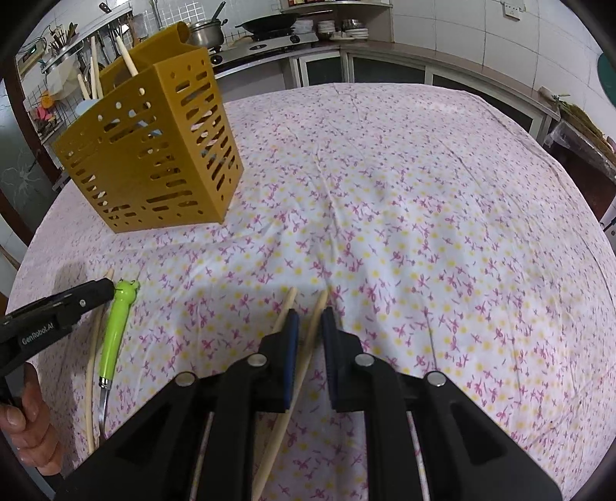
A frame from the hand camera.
<question>Range to the spot at pixel x=407, y=107? [millimeters] Roughly is fine.</question>
<answer>approx. 273 millimeters</answer>
<question>please estimate depth for the floral cloth at x=424, y=200
[millimeters] Roughly is fine.</question>
<answer>approx. 165 millimeters</answer>
<question>distance camera the spot at pixel x=253, y=332
[millimeters] Roughly is fine.</question>
<answer>approx. 126 millimeters</answer>
<question>From the camera, how far is the spot at pixel x=491, y=258? [millimeters] Roughly is fine.</question>
<answer>approx. 129 millimeters</answer>
<question>Between the spot at pixel x=498, y=295 and the spot at pixel x=422, y=120, which is at greater depth?</question>
<answer>the spot at pixel x=422, y=120</answer>
